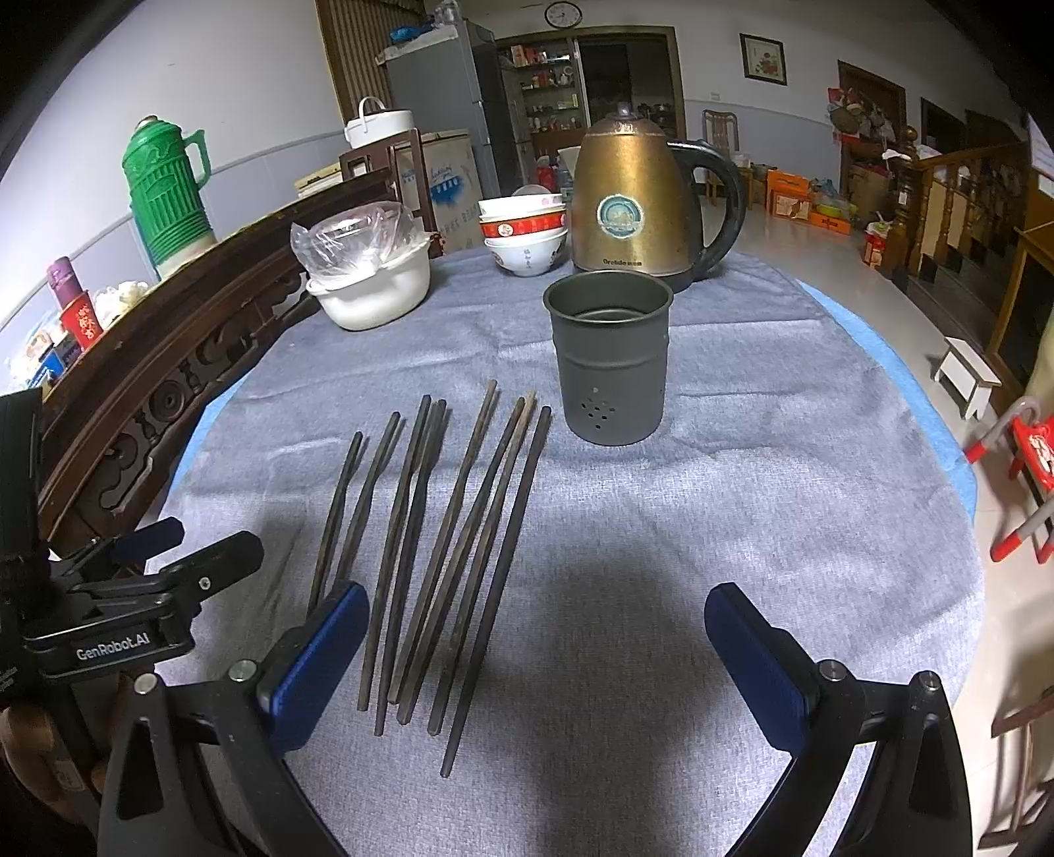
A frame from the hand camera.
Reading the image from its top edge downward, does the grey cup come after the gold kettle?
yes
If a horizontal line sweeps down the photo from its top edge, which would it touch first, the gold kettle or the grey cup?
the gold kettle
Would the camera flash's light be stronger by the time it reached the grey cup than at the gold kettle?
yes
